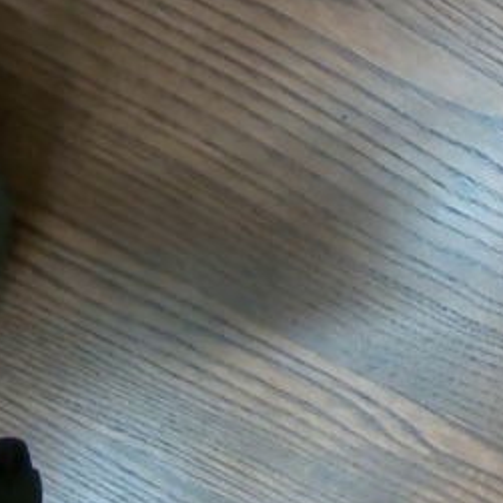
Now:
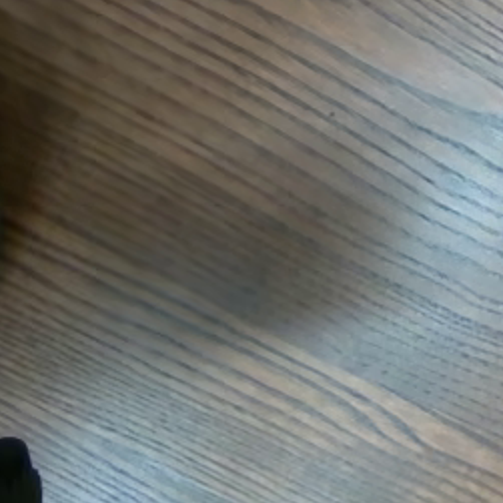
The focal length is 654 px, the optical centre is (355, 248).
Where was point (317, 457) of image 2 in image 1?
[325, 459]
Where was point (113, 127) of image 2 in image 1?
[125, 128]
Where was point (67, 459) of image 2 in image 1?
[75, 459]
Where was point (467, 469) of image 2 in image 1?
[474, 472]
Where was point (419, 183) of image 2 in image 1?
[430, 186]
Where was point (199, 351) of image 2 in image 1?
[208, 352]
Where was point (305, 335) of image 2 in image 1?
[314, 337]
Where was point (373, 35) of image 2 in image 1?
[386, 38]
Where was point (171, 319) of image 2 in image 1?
[180, 320]
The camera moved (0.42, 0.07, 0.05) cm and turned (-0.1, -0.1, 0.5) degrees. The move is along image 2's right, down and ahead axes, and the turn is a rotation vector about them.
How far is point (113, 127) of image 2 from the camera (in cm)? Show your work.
Same point in image 1: (125, 128)
Lens distortion: small
With the camera's turn undone = (125, 128) rotated by (0.1, 0.1, -0.5) degrees = (125, 129)
Disparity in x = 125 - 113 = 12 px
Pixels from centre = 125 - 355 = -230 px
Depth = (focal length · move right - pixels from centre · move ahead) / disparity = (654 · 0.42 - (-230) · 0.05) / 12 = (274.68 - (-11.5)) / 12 = 286.18 / 12 = 23.8 cm
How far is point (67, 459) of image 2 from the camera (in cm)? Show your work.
Same point in image 1: (75, 459)
Lens distortion: small
With the camera's turn undone = (75, 459) rotated by (0.1, 0.1, -0.5) degrees = (78, 460)
Disparity in x = 78 - 67 = 11 px
Pixels from centre = 78 - 355 = -277 px
Depth = (focal length · move right - pixels from centre · move ahead) / disparity = (654 · 0.42 - (-277) · 0.05) / 11 = (274.68 - (-13.85)) / 11 = 288.53 / 11 = 26.2 cm
